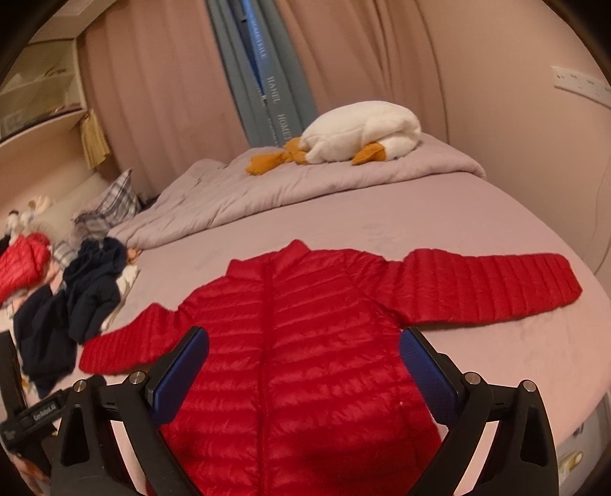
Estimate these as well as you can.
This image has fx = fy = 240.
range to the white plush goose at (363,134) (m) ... 0.71
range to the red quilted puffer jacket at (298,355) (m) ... 0.30
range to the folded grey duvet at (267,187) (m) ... 0.78
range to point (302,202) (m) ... 0.76
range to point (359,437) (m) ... 0.20
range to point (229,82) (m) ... 1.02
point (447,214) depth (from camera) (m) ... 0.50
